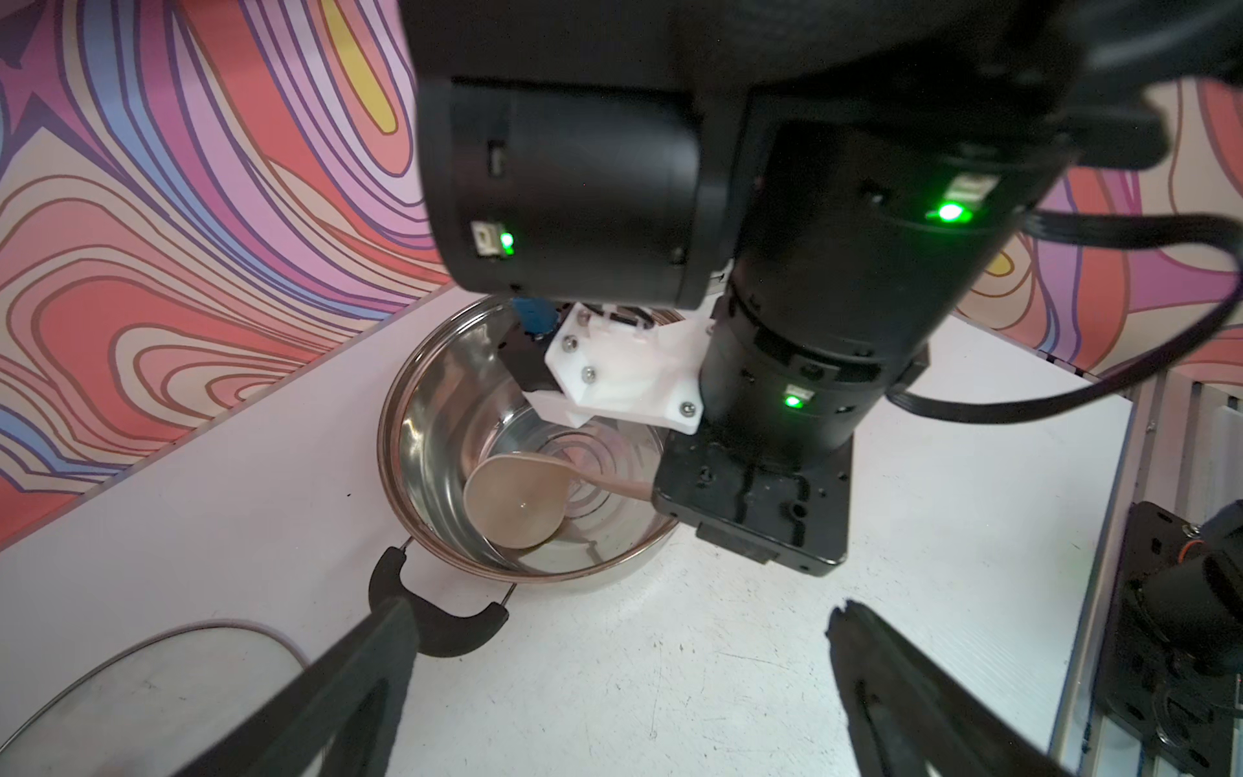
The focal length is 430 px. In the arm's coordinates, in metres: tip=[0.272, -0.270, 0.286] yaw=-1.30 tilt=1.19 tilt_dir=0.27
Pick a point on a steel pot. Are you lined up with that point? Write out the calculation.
Steel pot: at (430, 403)
Going straight down, the gripper lands at: (628, 739)
Gap right in the picture ≈ -0.164 m
Gap up in the picture ≈ 0.204 m
Picture right, in the arm's axes = (cos(yaw), sin(yaw)) = (cos(-1.30), sin(-1.30)) = (0.267, -0.964)
Picture up, in the arm's axes = (-sin(yaw), cos(yaw)) = (0.964, 0.267)
Move = gap right × picture right + gap up × picture up = -0.164 × (0.267, -0.964) + 0.204 × (0.964, 0.267) = (0.153, 0.213) m
Goal = tip + move = (0.272, -0.270) + (0.153, 0.213) = (0.425, -0.057) m
Distance to move = √(0.153² + 0.213²) = 0.262 m
Lined up (within 0.02 m)? 0.262 ≥ 0.02, so no
